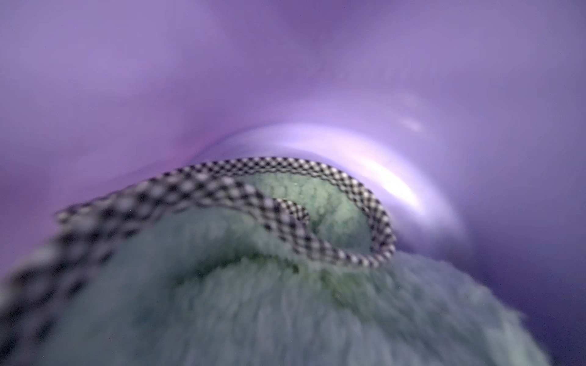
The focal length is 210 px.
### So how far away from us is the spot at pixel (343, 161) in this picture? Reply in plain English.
The distance between the lens and the spot at pixel (343, 161) is 9.9 cm.

